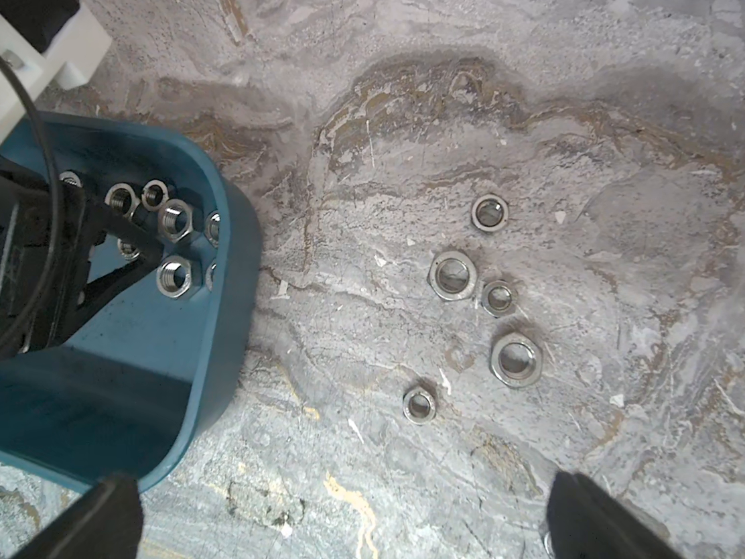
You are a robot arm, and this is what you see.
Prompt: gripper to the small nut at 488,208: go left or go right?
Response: Right, judging by the image.

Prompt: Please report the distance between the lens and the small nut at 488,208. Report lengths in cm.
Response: About 24.0 cm from the camera.

